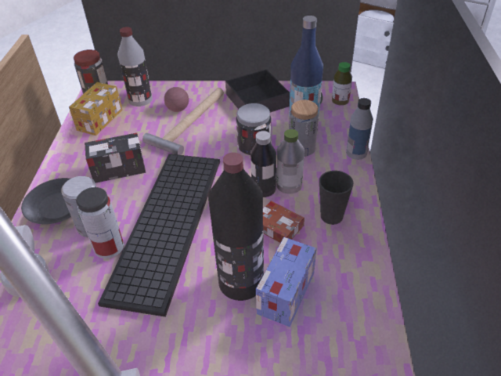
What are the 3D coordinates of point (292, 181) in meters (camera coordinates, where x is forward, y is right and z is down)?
(1.097, 0.093, -0.015)

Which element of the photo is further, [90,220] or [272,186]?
[272,186]

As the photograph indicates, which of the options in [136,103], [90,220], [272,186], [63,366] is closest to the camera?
[63,366]

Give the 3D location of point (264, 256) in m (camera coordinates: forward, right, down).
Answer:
(0.998, 0.029, 0.138)

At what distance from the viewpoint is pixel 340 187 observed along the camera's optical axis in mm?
1043

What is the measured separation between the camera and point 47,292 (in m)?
0.703

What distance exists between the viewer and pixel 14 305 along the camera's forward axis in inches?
36.66

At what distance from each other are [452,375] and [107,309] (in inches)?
24.81

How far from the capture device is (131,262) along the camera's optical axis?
3.196ft

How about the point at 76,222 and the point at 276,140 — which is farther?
the point at 276,140

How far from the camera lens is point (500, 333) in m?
0.684

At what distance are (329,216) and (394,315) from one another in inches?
9.44

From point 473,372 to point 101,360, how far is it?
0.572 meters

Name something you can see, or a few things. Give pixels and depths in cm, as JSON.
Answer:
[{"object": "jar", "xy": [251, 124], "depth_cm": 115.6}, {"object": "bottle", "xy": [264, 164], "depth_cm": 104.9}]

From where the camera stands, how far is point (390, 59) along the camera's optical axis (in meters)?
1.370

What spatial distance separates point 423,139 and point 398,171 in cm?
21.9

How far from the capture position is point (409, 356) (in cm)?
83.6

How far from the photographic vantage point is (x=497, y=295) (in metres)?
0.695
